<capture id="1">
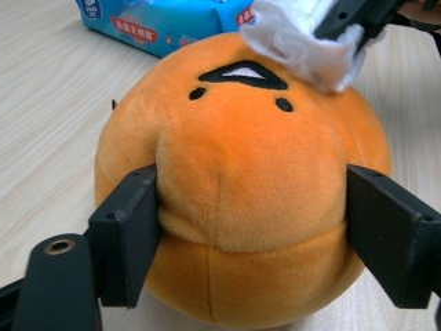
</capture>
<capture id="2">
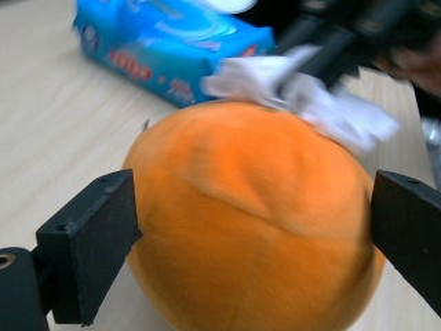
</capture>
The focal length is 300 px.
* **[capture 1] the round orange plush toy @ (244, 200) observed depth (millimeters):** 74
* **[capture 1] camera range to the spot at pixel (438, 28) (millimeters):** 188
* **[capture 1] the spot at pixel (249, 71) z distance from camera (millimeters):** 95
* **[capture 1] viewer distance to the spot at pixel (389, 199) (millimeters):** 70
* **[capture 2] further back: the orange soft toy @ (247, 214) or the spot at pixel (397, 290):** spot at pixel (397, 290)
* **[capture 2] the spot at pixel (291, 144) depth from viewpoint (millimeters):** 107
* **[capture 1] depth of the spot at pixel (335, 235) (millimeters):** 81
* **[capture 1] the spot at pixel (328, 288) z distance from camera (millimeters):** 83
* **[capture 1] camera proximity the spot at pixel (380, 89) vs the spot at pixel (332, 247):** spot at pixel (332, 247)
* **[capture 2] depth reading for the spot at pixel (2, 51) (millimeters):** 345
